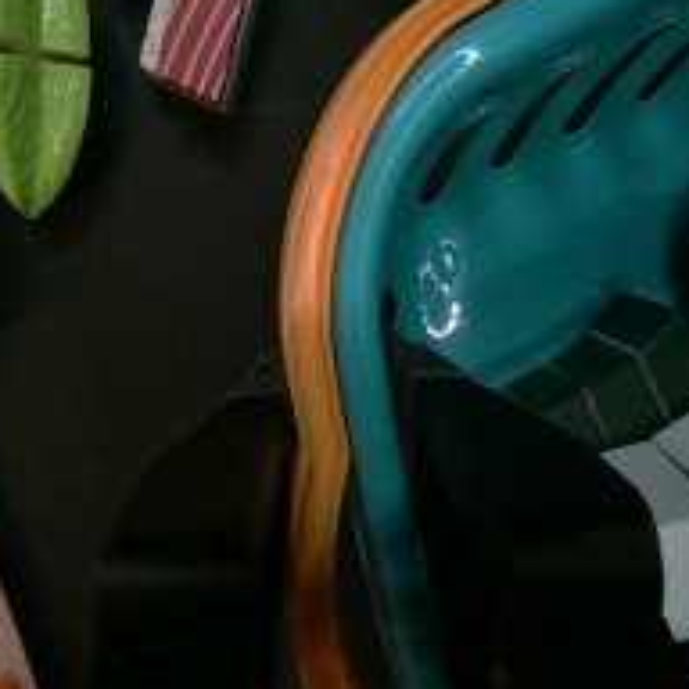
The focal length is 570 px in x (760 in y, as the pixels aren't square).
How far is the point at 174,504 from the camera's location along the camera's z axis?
7.8cm

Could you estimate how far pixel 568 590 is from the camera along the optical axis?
2.89 inches

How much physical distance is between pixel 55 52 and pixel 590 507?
21.2 centimetres

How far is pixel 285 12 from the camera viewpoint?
22.9cm

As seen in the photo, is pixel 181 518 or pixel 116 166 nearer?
pixel 181 518

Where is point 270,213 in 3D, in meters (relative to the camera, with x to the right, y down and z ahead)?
(-0.032, -0.042, 0.238)

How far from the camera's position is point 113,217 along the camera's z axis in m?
0.233

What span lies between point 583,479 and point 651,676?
0.063 feet

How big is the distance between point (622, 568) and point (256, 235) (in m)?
0.189

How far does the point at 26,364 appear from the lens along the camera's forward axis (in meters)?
0.234

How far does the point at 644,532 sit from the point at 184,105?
21.0 centimetres

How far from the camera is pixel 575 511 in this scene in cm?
7.6

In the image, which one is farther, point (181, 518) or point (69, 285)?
point (69, 285)

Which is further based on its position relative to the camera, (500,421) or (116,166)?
(116,166)

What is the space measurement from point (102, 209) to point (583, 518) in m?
0.215

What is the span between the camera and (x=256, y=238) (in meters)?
0.239

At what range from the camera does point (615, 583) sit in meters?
0.074

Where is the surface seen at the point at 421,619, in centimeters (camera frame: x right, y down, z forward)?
(1.5, 3.9, 11.1)

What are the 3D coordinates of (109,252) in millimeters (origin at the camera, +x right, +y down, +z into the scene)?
(-101, -29, 234)

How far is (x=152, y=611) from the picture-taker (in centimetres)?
7.0
